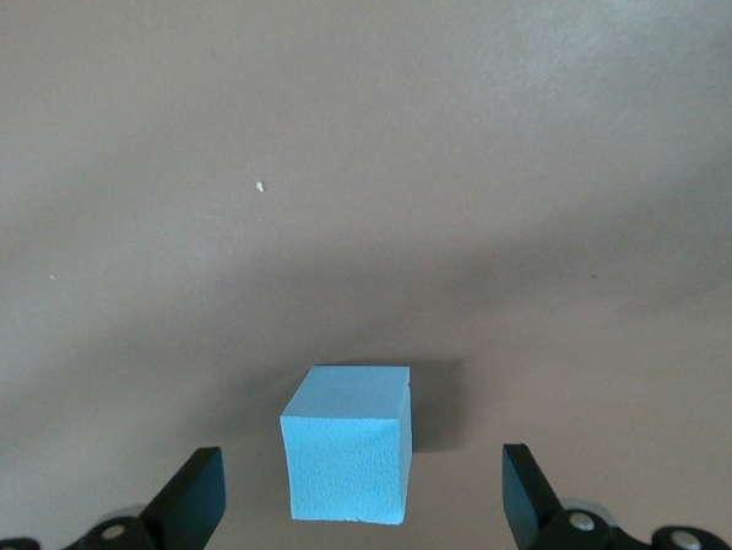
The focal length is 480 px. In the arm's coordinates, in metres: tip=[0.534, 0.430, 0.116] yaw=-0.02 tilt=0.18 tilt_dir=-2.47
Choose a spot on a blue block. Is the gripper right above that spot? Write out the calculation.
Blue block: at (347, 418)
Where the gripper would land: (402, 339)
Error right in the picture ≈ -0.019 m
Error up in the picture ≈ -0.016 m
Picture right, in the arm's axes = (cos(yaw), sin(yaw)) = (cos(-0.02), sin(-0.02)) = (1.000, -0.020)
Picture up, in the arm's axes = (-sin(yaw), cos(yaw)) = (0.020, 1.000)
Move = error right * picture right + error up * picture up = -0.019 * (1.000, -0.020) + (-0.016) * (0.020, 1.000) = (-0.019, -0.016) m
Goal = tip + move = (0.534, 0.430) + (-0.019, -0.016) = (0.515, 0.414) m
Length of the move = sqrt((-0.019)^2 + (-0.016)^2) = 0.025 m
Lined up (within 0.02 m)? 0.025 >= 0.02, so no
